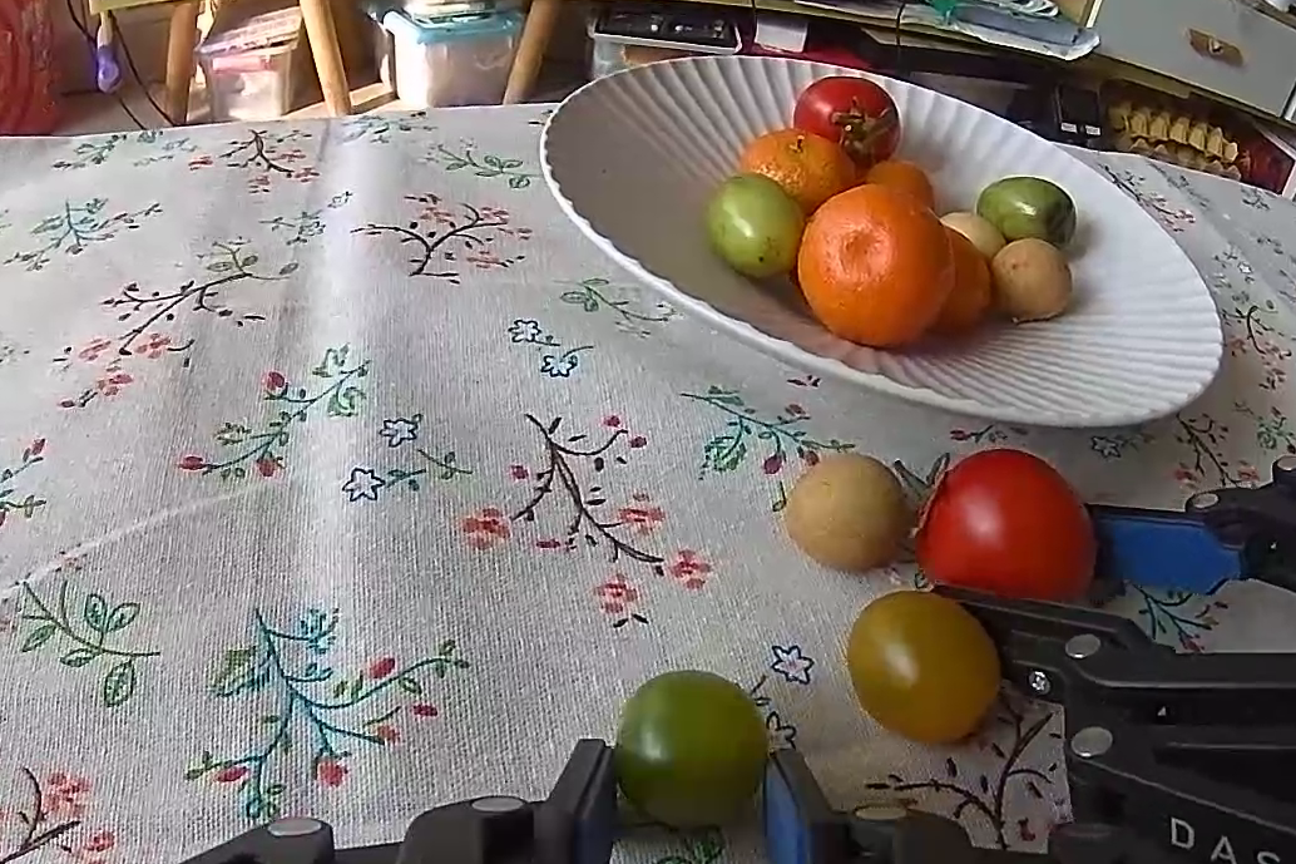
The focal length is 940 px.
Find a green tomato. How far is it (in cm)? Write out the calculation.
Position in the image: (693, 746)
Endpoints: (692, 671), (692, 829)
Apparent span = 829 - 671 = 158 px
True span ~ 2.6 cm
Depth = focal length * true span / apparent span = 940 * 2.6 / 158 = 15.5 cm
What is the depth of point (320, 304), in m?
0.24
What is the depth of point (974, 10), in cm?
102.1
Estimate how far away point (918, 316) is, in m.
0.23
